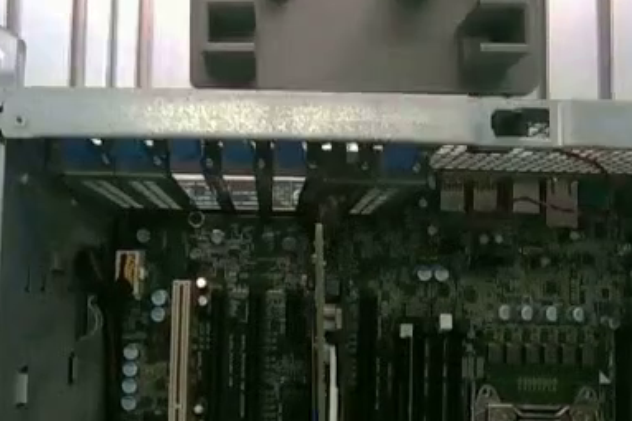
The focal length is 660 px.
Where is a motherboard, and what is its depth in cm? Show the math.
Position in the image: (416, 354)
Edge pixels: (118, 367), (615, 378)
Size in the image = √((615 − 118)² + (378 − 367)²) = 497 px
Physical size ≈ 27.4 cm
Depth = focal length × physical size ÷ size in the image = 660 × 27.4 ÷ 497 = 36.4 cm
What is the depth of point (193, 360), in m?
0.358
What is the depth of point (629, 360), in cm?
36.2
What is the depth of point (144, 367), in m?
0.358
